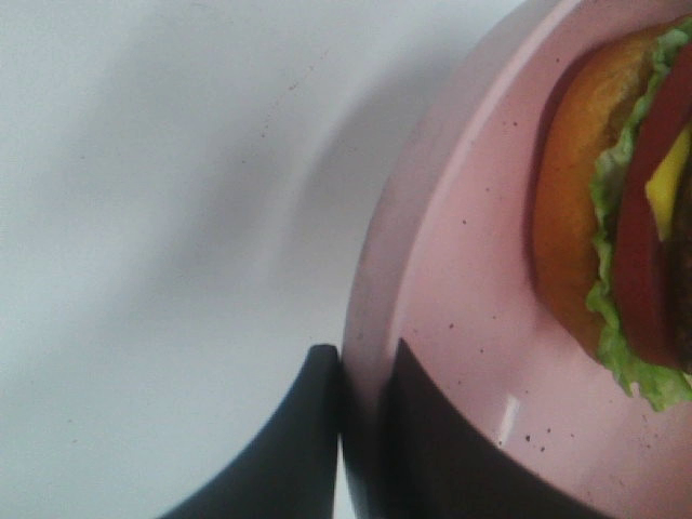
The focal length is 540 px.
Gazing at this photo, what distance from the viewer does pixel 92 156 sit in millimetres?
181

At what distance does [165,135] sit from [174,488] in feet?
0.465

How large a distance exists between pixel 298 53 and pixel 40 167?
0.328 feet

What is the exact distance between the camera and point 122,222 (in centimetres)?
19.0

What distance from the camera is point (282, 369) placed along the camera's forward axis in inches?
9.33

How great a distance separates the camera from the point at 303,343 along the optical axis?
0.240 meters

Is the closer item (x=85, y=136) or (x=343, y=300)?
(x=85, y=136)

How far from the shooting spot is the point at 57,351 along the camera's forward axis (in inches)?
7.41

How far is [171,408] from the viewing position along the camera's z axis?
0.214 meters

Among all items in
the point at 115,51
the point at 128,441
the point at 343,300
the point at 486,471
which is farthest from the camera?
the point at 343,300

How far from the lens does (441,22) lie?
0.794ft

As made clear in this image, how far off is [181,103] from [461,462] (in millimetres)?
160

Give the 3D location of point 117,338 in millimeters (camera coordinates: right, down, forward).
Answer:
(-83, 36, 198)

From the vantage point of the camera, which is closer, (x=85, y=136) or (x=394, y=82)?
(x=85, y=136)

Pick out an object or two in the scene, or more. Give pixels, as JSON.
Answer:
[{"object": "burger", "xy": [562, 184]}, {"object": "pink plate", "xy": [465, 314]}]

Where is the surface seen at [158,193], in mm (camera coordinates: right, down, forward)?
(-67, -17, 194)

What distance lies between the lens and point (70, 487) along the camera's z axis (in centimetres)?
20.1

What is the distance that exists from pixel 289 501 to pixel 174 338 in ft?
0.512
